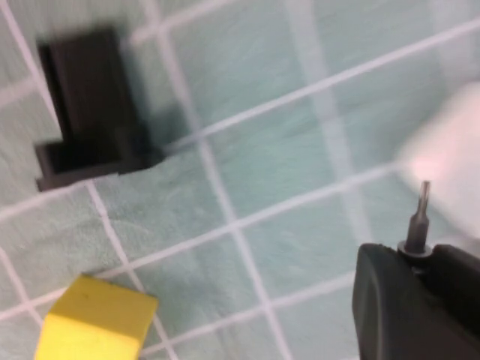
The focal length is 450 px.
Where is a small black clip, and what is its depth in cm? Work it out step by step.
Pixel: (91, 105)
Endpoints: (69, 33), (101, 176)
Size in pixels = √((101 - 69)² + (176 - 33)²) = 147 px
Actual size ≈ 5.1 cm
Depth = focal length · actual size / size in pixels = 450 · 5.1 / 147 = 15.6 cm
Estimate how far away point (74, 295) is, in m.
0.18
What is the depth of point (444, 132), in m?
0.17
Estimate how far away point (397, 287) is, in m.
0.07
